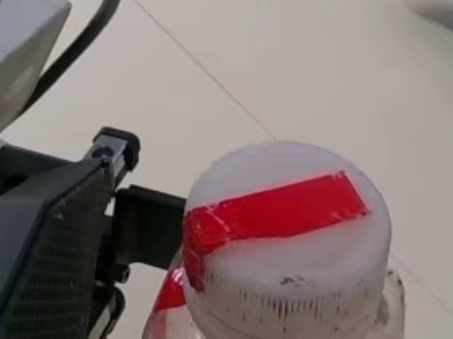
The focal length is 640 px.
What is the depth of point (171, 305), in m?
0.129
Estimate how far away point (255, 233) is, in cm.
11.0
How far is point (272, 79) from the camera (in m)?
0.517
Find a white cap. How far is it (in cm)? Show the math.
Location: (289, 256)
Edges: (184, 250), (387, 266)
Span in the image = √((387 - 184)² + (266 - 250)²) = 204 px
Actual span ≈ 3.5 cm
Distance from the camera = focal length × actual span / span in the image = 640 × 3.5 / 204 = 11.0 cm
